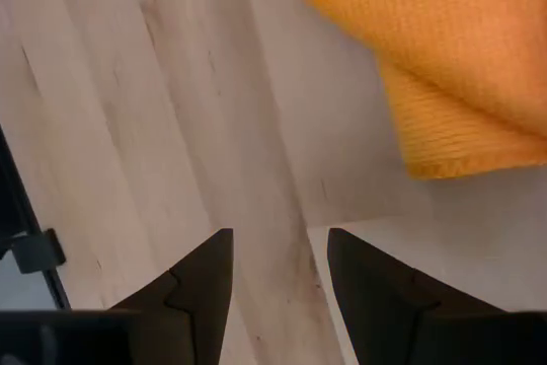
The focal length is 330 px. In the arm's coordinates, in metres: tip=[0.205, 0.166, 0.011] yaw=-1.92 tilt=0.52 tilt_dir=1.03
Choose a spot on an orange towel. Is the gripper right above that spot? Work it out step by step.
Orange towel: at (481, 66)
Going straight down, the gripper lands at: (313, 217)
Offset right in the picture ≈ 0.047 m
Offset up in the picture ≈ 0.054 m
Picture right, in the arm's axes = (cos(yaw), sin(yaw)) = (cos(-1.92), sin(-1.92)) = (-0.342, -0.940)
Picture up, in the arm's axes = (-sin(yaw), cos(yaw)) = (0.940, -0.342)
Move = offset right × picture right + offset up × picture up = 0.047 × (-0.342, -0.940) + 0.054 × (0.940, -0.342) = (0.035, -0.063) m
Goal = tip + move = (0.205, 0.166) + (0.035, -0.063) = (0.240, 0.103) m
Length of the move = √(0.035² + (-0.063)²) = 0.072 m
Lined up (within 0.02 m)? 0.072 ≥ 0.02, so no
